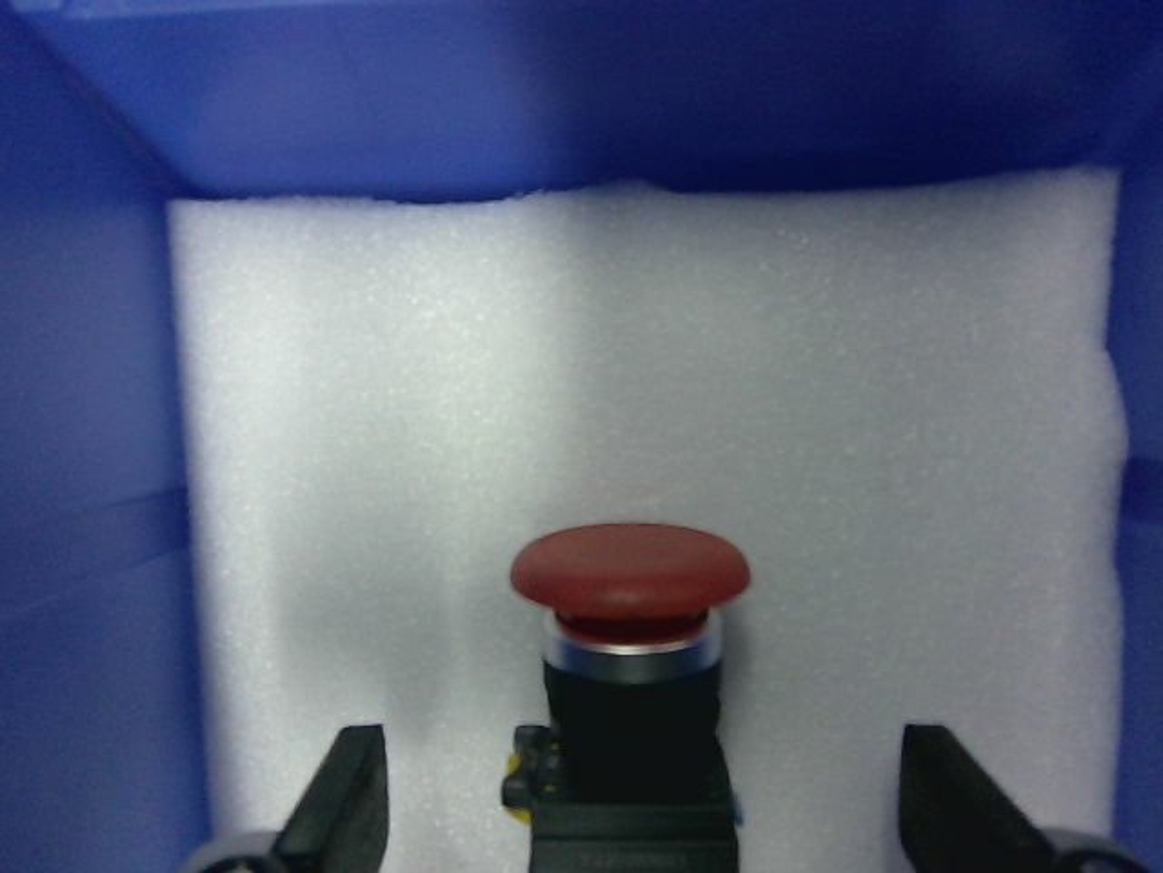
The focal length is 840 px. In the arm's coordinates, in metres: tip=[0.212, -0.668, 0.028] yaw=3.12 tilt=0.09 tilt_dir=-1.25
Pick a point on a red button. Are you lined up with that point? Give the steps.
Red button: pixel (604, 573)
Going straight down, the gripper lands at: (651, 742)
Offset right in the image ≈ -0.008 m
Offset up in the image ≈ 0.038 m
Image right, in the arm's axes = (cos(yaw), sin(yaw)) = (cos(3.12), sin(3.12)) = (-1.000, 0.022)
Image up, in the arm's axes = (-sin(yaw), cos(yaw)) = (-0.022, -1.000)
Move = offset right × image right + offset up × image up = -0.008 × (-1.000, 0.022) + 0.038 × (-0.022, -1.000) = (0.007, -0.038) m
Goal = tip + move = (0.212, -0.668) + (0.007, -0.038) = (0.219, -0.706) m
Distance to move = √(0.007² + (-0.038)²) = 0.039 m
Lined up (within 0.02 m)? 0.039 ≥ 0.02, so no
